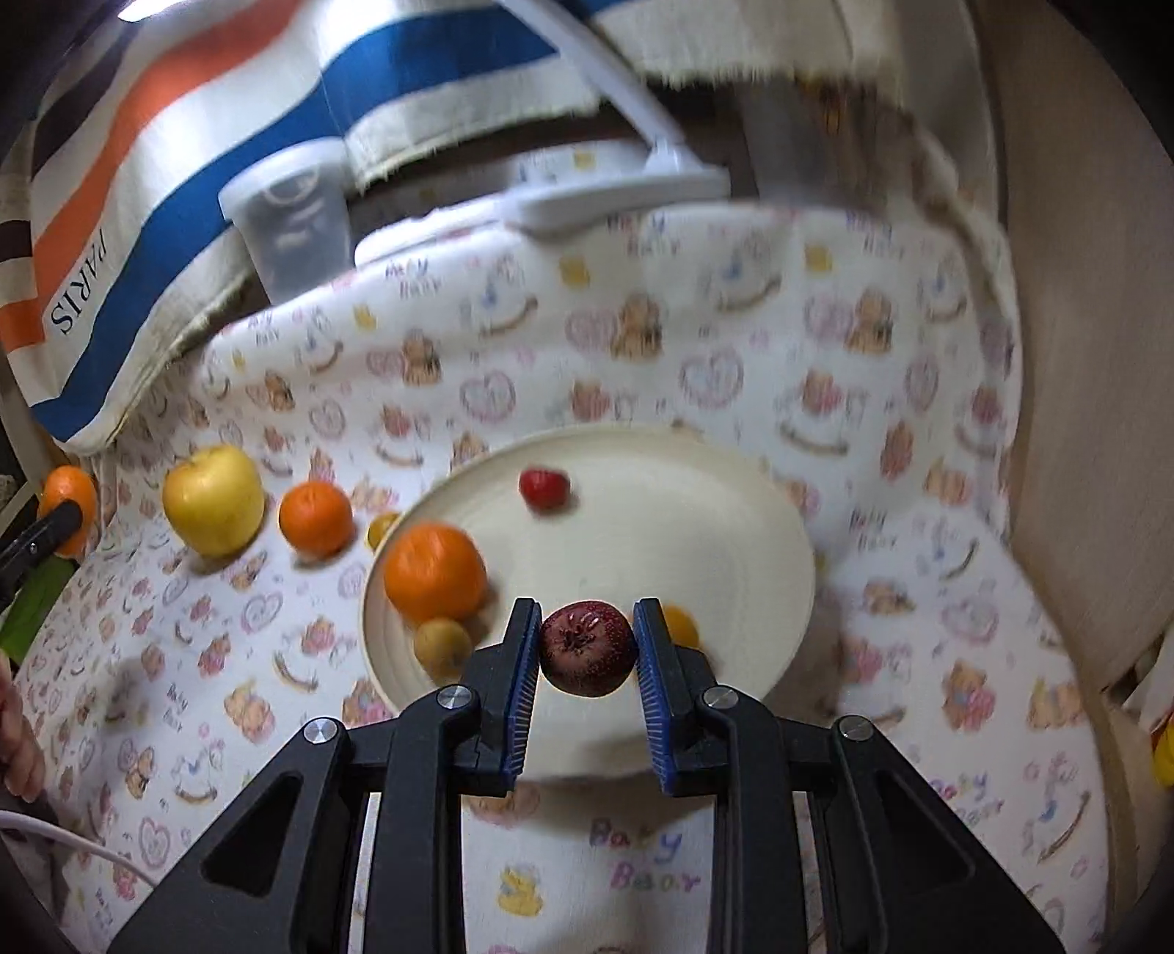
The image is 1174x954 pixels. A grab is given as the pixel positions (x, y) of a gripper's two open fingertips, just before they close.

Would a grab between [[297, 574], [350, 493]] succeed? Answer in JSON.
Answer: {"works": true}

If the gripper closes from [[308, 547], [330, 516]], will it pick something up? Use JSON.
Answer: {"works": false, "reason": "too_narrow"}

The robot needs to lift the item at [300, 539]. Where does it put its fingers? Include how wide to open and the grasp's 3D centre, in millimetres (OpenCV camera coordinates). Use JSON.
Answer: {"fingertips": [[282, 563], [366, 498]], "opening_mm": 72, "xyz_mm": [-168, 22, 252]}

